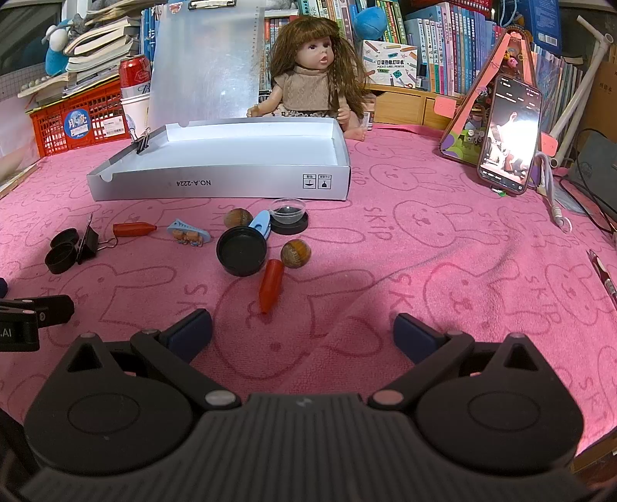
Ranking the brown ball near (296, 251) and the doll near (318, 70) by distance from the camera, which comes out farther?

the doll

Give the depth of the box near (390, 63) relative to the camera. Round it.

approximately 48 centimetres

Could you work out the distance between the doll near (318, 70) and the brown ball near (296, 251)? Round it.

approximately 39 centimetres

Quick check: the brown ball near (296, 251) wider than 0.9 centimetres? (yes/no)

yes

